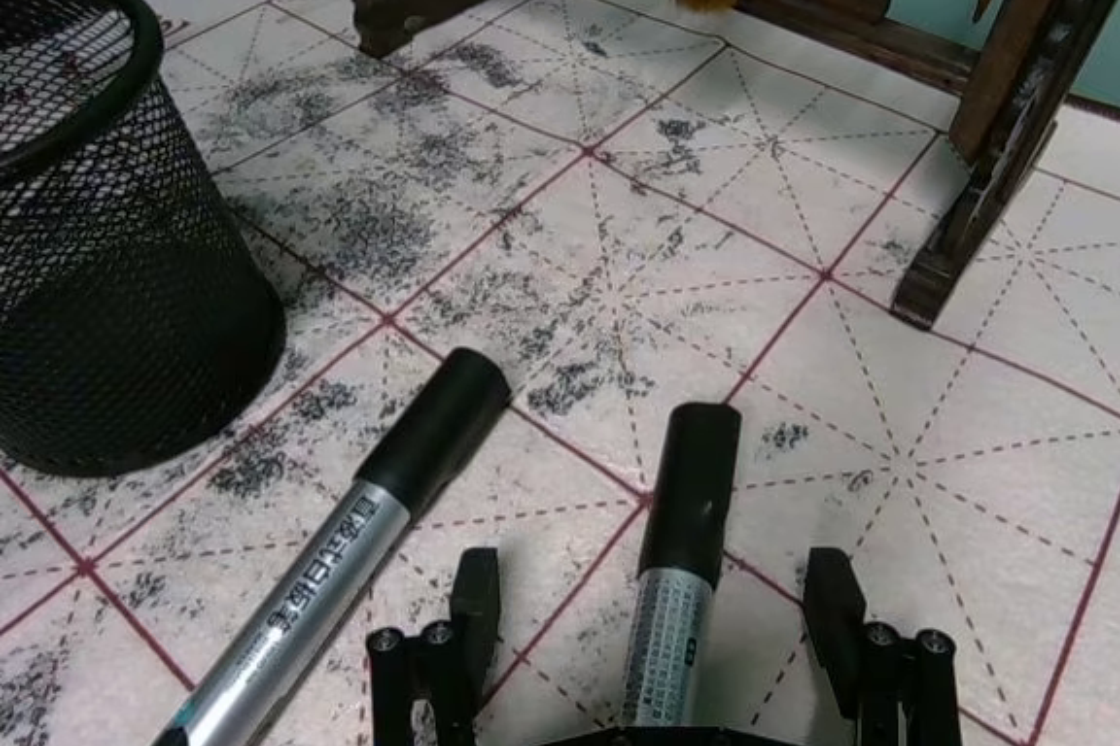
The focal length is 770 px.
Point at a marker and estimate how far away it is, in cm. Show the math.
Pixel: (347, 548)
Opposite edges: (290, 567), (347, 611)
Apparent size = sqrt((347 - 290)^2 + (611 - 567)^2) = 72 px
Physical size ≈ 1.6 cm
Depth = focal length * physical size / apparent size = 770 * 1.6 / 72 = 17.1 cm
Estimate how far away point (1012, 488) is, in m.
0.20
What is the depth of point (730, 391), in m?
0.22
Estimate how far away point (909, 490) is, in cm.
20.2
